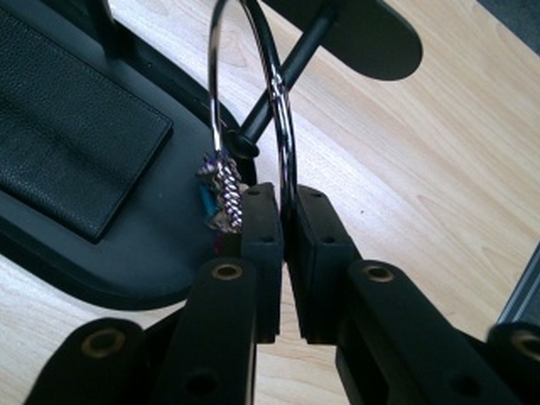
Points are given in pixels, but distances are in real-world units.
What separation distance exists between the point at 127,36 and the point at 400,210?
24.0 centimetres

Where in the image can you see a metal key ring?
(277, 108)

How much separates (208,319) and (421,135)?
0.966ft

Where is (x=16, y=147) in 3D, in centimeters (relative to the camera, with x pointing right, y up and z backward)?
(-16.6, 3.6, -22.9)

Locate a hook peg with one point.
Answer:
(243, 140)

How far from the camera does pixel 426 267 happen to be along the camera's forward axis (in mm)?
309

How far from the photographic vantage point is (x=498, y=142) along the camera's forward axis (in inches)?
13.01

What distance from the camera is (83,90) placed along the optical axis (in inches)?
9.36

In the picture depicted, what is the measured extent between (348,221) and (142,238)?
0.512 ft

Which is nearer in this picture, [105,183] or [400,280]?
[400,280]

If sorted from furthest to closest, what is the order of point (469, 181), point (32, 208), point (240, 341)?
point (469, 181), point (32, 208), point (240, 341)

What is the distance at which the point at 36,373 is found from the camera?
9.11 inches

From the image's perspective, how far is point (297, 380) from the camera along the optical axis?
0.912ft

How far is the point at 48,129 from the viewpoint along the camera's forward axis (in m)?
0.234

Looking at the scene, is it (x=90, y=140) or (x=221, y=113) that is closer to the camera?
(x=90, y=140)

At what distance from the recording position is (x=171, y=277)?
0.825ft

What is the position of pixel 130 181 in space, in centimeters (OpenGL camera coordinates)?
(-9.4, 1.4, -24.3)

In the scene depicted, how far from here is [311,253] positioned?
8.2 cm

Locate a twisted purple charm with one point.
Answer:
(225,193)

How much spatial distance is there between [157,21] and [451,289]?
0.314 metres
